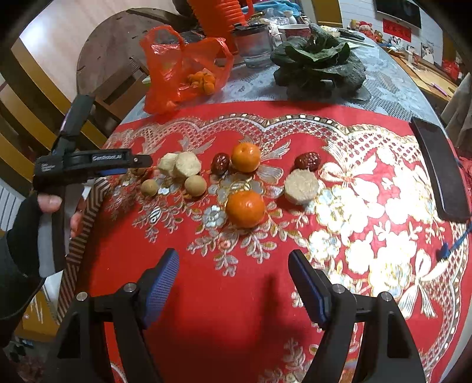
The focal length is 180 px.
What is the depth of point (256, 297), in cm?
14.1
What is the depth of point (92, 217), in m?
0.264
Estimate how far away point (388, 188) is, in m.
0.136
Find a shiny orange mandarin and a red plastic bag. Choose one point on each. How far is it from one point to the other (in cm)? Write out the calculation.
Shiny orange mandarin: pixel (244, 206), depth: about 15.0 cm
Red plastic bag: pixel (171, 63), depth: about 22.0 cm
Gap across the image: about 26.0 cm
Depth gap = 22.0 - 15.0 = 7.0 cm
Total distance = sqrt(gap across the image^2 + depth gap^2) = sqrt(26.0^2 + 7.0^2) = 26.9 cm
